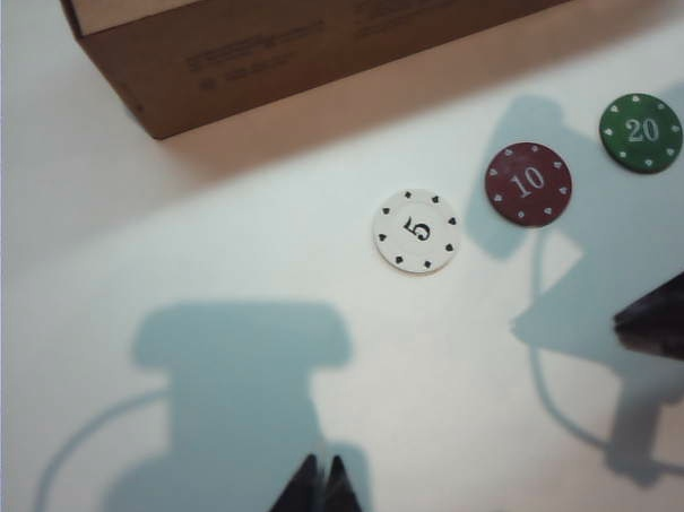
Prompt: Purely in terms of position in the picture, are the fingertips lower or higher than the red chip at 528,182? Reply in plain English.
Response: The fingertips are lower in the picture.

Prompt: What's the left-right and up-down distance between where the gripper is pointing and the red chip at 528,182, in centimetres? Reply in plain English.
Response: You point straight at the red chip at 528,182 after moving 8 centimetres to the right and 0 centimetres up.

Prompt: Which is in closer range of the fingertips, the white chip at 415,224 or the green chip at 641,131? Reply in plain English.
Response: From the fingertips, the nearer of the white chip at 415,224 and the green chip at 641,131 is the white chip.

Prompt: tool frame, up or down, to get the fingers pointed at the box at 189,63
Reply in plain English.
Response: To aim directly at the box at 189,63, the end effector must shift, in its own frame, up.

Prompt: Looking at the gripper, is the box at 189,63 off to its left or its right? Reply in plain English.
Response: In the photo, the box is found to the left of the gripper.

